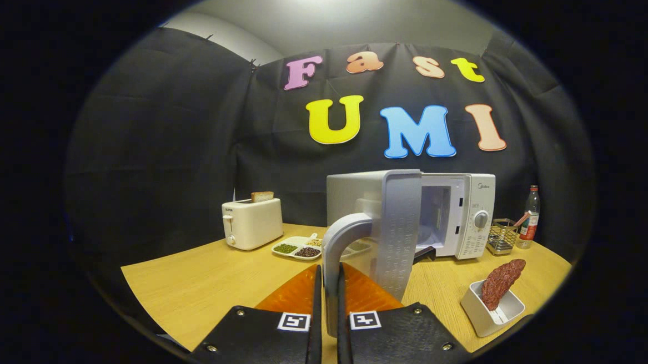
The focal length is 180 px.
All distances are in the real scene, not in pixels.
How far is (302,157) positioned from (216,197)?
54.8 centimetres

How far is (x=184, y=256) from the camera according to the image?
42.8cm

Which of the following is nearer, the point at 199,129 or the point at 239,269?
the point at 239,269

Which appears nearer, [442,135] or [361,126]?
[442,135]

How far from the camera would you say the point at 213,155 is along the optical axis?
2.912ft

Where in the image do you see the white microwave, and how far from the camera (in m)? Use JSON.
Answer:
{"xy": [462, 214], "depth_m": 0.335}

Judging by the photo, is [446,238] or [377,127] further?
[377,127]

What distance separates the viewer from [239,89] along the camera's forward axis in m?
1.017

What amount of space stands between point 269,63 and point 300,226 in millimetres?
1349

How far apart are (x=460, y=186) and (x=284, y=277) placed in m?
0.483

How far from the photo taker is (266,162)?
99.7 centimetres

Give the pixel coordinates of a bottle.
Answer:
[532,221]

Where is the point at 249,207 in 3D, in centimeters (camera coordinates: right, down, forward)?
(-22.7, 8.4, 51.2)

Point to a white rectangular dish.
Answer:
(495, 315)

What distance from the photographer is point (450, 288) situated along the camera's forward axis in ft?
0.747

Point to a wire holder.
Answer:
(502, 236)

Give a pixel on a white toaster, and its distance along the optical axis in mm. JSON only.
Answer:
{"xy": [252, 222], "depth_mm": 515}

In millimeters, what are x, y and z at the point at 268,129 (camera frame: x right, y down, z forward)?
(-329, -364, 1006)

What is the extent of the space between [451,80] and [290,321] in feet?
3.895

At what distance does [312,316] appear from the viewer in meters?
0.064

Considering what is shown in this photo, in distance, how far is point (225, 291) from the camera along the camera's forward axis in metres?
0.284

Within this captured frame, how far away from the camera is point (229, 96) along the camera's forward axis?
0.955 m

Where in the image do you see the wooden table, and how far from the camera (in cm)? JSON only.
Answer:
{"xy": [202, 281], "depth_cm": 30.9}
